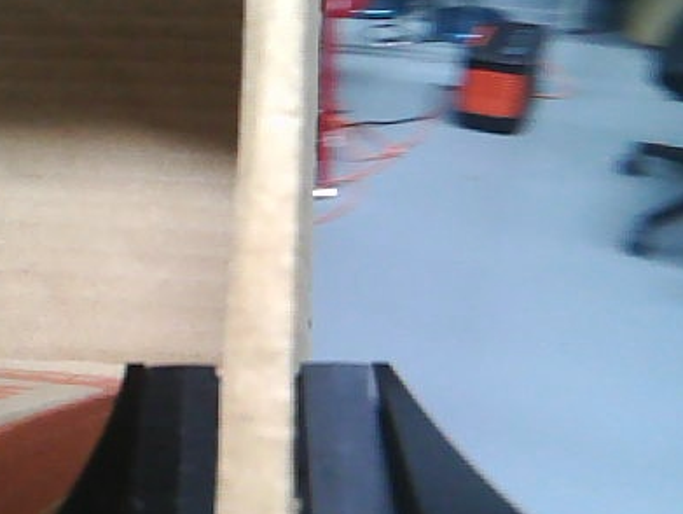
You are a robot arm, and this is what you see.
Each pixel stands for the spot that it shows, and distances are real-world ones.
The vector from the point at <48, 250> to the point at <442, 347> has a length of 168.1 cm.
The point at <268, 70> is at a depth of 10.4 cm.
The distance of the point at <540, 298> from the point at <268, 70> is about 204.0 cm.
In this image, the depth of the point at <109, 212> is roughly 27.7 cm.
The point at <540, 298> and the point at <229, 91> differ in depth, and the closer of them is the point at <229, 91>.
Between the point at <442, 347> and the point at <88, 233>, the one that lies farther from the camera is the point at <442, 347>.
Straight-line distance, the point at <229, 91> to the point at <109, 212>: 5.8 cm.
